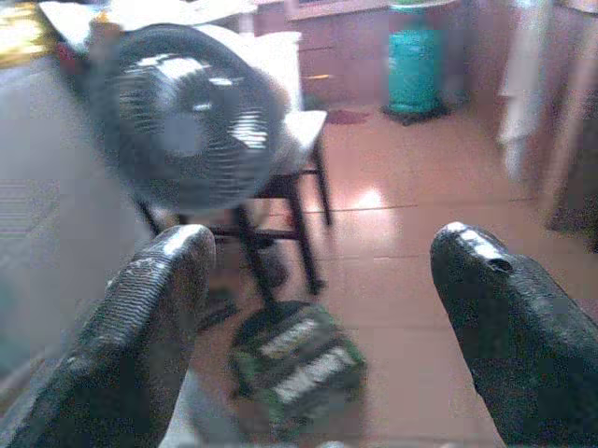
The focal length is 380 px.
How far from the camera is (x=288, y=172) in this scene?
83.4 centimetres

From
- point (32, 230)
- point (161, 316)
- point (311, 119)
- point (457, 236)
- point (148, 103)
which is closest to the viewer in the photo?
point (161, 316)

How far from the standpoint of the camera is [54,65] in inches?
31.65

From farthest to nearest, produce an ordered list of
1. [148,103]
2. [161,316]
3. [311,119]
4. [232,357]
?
[311,119] → [232,357] → [148,103] → [161,316]

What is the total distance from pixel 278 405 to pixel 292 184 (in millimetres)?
456

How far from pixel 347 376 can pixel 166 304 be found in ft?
2.559

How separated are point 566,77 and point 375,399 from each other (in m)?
0.970

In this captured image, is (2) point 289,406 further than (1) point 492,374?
Yes

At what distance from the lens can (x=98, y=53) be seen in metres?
0.827

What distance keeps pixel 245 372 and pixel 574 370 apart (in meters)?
0.828

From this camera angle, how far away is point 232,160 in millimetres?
499

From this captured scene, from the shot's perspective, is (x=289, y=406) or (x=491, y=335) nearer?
(x=491, y=335)

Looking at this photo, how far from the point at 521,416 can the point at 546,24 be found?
4.215 feet

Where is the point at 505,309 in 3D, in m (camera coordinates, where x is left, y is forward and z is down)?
(-0.036, 0.067, 0.015)

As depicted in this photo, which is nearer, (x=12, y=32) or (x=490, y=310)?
(x=490, y=310)

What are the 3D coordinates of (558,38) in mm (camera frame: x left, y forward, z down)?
(-692, 1028, -504)

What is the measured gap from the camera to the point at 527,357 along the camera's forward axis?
62 mm

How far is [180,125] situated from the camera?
0.484 metres

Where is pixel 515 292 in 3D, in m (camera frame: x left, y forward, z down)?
(-0.037, 0.067, 0.012)

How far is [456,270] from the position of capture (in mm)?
89

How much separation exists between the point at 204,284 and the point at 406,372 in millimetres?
893

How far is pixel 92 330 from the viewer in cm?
5.8

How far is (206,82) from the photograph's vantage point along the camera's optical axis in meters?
0.469
